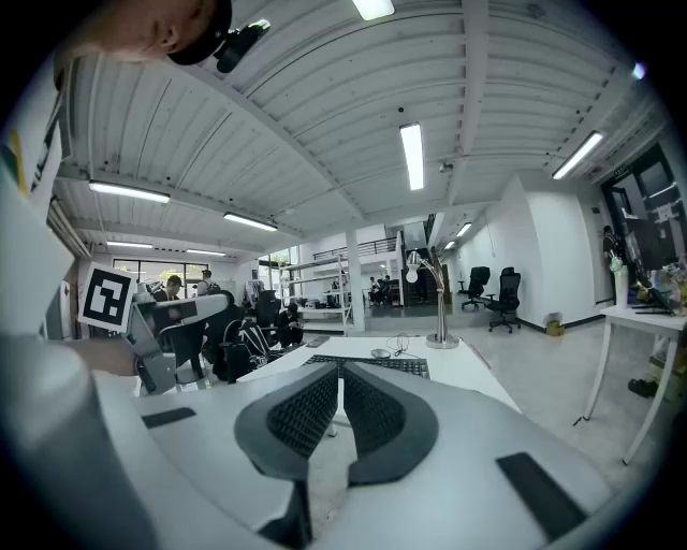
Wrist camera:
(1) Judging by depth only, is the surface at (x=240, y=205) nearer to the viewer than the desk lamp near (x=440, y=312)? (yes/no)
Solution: no
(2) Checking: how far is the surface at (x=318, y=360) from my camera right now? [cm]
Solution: From the lens, the surface at (x=318, y=360) is about 67.8 cm away.
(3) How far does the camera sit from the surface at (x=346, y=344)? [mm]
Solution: Relative to the camera, the surface at (x=346, y=344) sits at a depth of 861 mm.
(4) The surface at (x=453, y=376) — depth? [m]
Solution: The surface at (x=453, y=376) has a depth from the camera of 0.412 m.
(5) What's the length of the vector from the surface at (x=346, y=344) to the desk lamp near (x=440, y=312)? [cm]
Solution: The desk lamp near (x=440, y=312) lies at a distance from the surface at (x=346, y=344) of about 50.8 cm.
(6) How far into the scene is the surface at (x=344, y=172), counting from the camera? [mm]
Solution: The range from the camera to the surface at (x=344, y=172) is 2342 mm.
